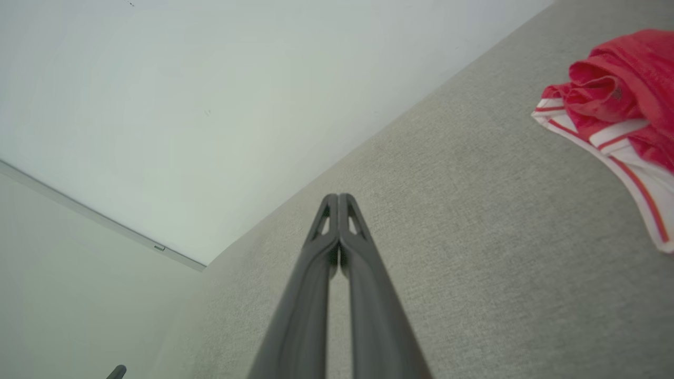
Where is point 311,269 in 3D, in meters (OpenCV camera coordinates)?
(-0.006, 0.023, 0.070)

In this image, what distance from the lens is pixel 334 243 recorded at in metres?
0.08

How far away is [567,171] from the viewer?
183 millimetres

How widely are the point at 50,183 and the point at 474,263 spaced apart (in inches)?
50.97

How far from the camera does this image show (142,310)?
2.994ft

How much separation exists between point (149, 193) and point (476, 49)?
101.8 cm

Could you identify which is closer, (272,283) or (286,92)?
(272,283)

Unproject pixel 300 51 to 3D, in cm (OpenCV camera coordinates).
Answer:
(-7.7, -29.5, 56.1)

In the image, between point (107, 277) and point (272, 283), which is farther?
point (107, 277)

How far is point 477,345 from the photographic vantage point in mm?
163

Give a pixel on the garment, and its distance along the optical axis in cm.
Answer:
(615, 83), 15.3 cm

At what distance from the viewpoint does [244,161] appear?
2.433 feet

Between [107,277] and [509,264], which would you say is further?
[107,277]

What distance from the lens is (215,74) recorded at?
60.2cm

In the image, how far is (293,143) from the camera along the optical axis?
2.280 feet

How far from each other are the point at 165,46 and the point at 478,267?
0.73 m

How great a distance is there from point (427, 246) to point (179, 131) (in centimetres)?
72.3

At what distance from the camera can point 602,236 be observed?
5.85 inches
